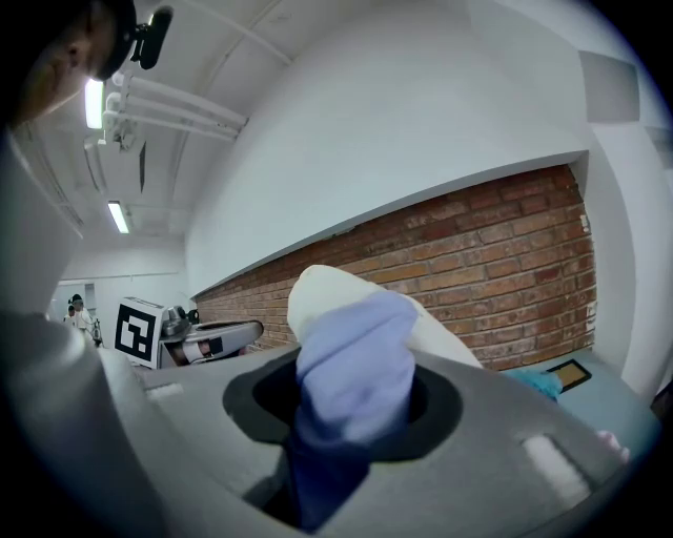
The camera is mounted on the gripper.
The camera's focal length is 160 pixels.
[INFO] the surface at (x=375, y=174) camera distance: 47.7 centimeters
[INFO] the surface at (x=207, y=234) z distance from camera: 160.5 centimeters
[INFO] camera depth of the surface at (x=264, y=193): 83.9 centimeters
